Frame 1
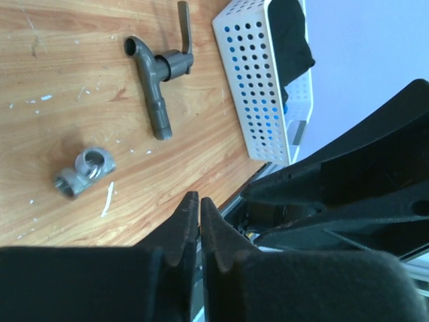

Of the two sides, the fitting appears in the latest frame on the left.
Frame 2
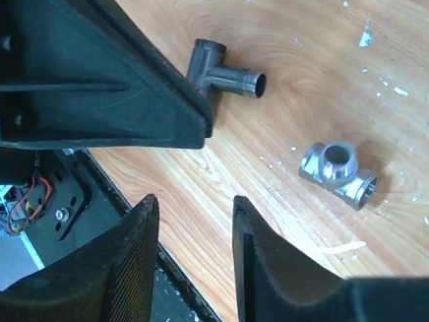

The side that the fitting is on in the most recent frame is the right.
